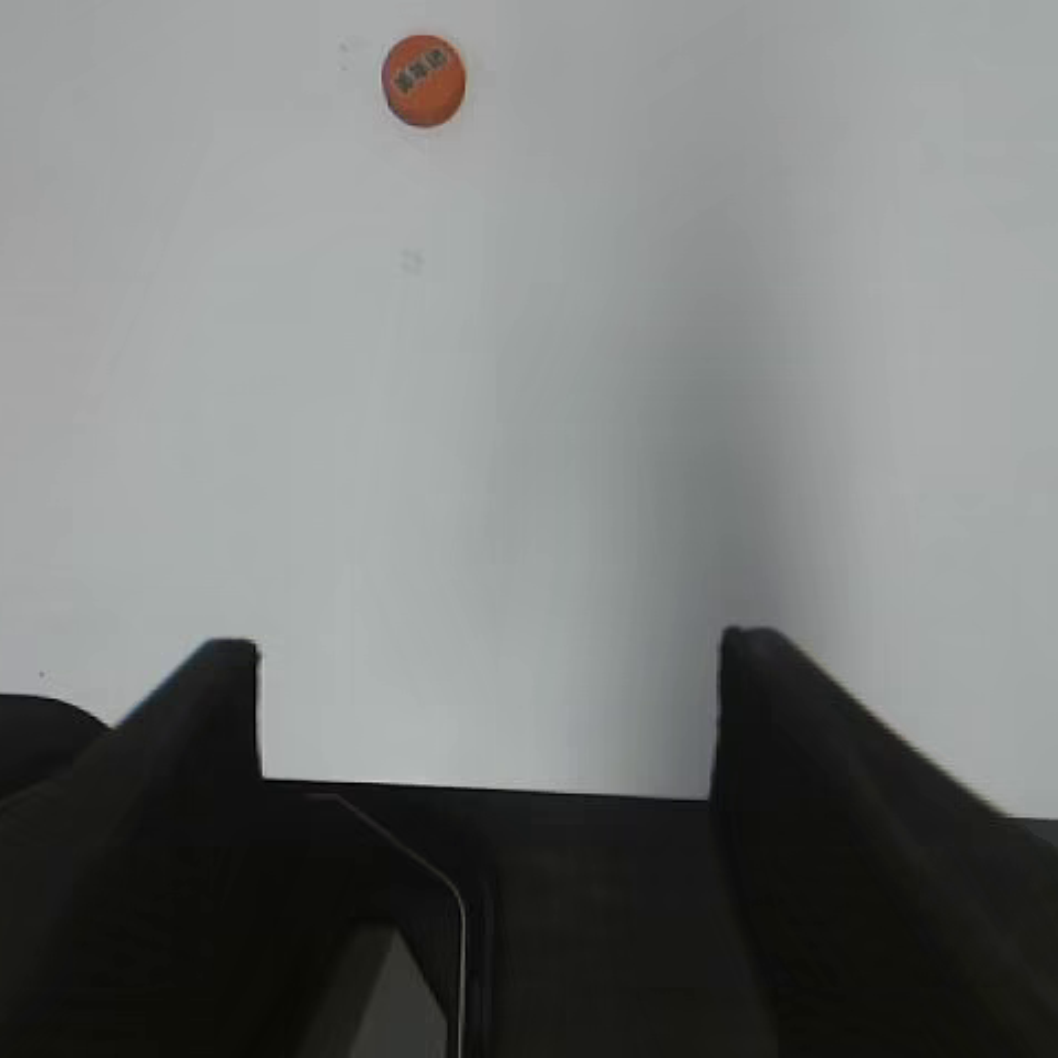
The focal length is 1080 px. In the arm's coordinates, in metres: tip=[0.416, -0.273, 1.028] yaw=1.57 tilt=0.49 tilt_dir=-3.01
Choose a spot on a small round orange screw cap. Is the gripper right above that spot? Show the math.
Small round orange screw cap: pixel (424, 76)
Spot straight below the gripper: (528, 604)
Offset right in the image ≈ -0.034 m
Offset up in the image ≈ 0.181 m
Image right, in the arm's axes = (cos(yaw), sin(yaw)) = (cos(1.57), sin(1.57)) = (0.001, 1.000)
Image up, in the arm's axes = (-sin(yaw), cos(yaw)) = (-1.000, 0.001)
Move = offset right × image right + offset up × image up = -0.034 × (0.001, 1.000) + 0.181 × (-1.000, 0.001) = (-0.181, -0.034) m
Goal = tip + move = (0.416, -0.273) + (-0.181, -0.034) = (0.235, -0.307) m
Distance to move = √((-0.181)² + (-0.034)²) = 0.184 m
Lined up (within 0.02 m)? 0.184 ≥ 0.02, so no
